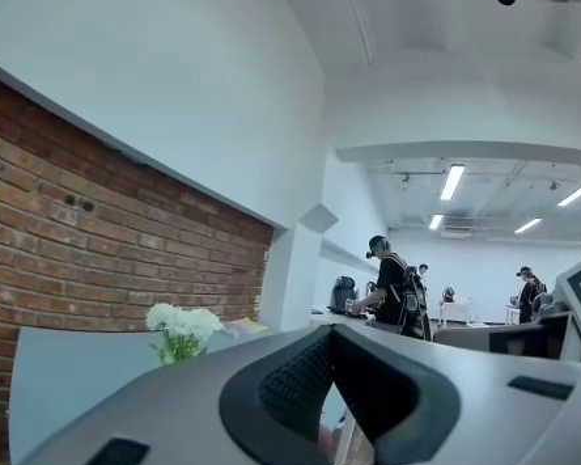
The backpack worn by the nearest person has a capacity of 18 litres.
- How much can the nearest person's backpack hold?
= The backpack can hold 18 litres.
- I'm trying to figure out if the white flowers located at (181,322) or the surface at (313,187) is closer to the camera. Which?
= white flowers located at (181,322)
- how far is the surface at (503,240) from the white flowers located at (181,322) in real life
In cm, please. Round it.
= 656
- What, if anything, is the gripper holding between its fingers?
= Nothing that can be seen
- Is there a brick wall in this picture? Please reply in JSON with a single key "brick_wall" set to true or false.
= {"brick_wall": true}
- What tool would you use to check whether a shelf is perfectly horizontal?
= A spirit level
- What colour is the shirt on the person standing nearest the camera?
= Black
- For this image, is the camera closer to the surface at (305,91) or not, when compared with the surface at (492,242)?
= Yes.
